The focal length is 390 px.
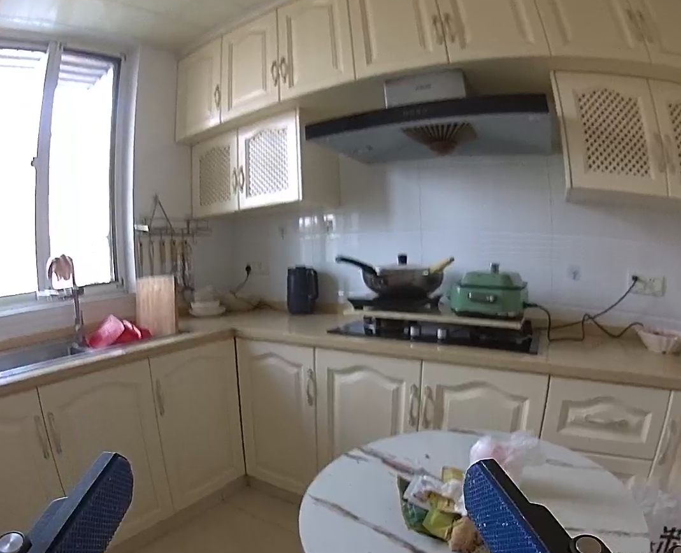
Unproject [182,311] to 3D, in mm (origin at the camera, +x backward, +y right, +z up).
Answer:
(-2150, -881, -182)

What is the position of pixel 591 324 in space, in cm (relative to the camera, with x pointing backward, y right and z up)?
(-152.1, 110.0, -15.9)

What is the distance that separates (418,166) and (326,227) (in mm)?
610

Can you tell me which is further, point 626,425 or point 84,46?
point 84,46

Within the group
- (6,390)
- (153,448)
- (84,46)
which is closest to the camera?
(6,390)

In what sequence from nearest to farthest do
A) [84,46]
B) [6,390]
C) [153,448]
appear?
[6,390], [153,448], [84,46]

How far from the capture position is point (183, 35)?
2.023 metres

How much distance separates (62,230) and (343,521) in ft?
6.506

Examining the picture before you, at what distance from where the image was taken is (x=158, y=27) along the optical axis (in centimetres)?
186.0

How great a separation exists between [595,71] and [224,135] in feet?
6.281

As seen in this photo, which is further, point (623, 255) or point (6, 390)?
point (623, 255)

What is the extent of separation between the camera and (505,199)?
5.766 feet

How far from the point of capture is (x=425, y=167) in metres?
1.954

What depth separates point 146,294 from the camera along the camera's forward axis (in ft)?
5.850

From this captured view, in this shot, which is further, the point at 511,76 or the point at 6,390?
the point at 511,76

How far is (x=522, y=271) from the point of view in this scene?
1727 millimetres

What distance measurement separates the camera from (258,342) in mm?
1733

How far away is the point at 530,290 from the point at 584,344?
42.0cm

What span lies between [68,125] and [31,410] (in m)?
1.574

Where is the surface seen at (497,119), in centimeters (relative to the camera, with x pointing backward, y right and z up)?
(-129.2, 55.9, 57.2)

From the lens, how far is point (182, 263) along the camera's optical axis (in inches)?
87.04

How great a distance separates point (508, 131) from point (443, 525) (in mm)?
1411

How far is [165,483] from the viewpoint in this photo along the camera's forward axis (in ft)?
4.599
